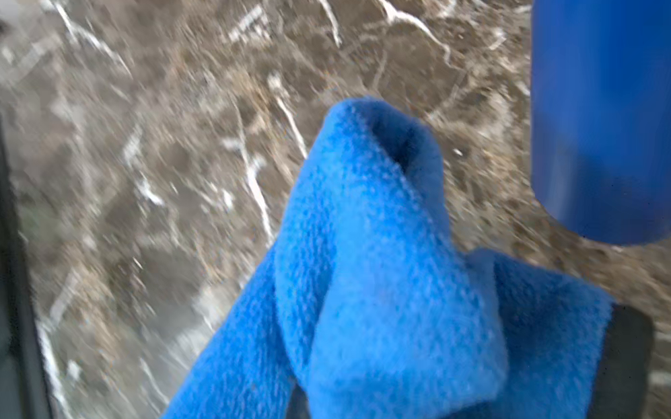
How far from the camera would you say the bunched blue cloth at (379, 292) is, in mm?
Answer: 79 mm
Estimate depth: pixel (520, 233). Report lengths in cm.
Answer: 25.6 cm
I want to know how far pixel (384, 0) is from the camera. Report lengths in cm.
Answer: 33.6 cm
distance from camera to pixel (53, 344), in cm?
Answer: 32.9 cm
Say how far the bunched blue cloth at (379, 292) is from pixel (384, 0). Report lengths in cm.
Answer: 30.8 cm
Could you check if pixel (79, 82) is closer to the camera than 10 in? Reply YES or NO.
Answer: NO
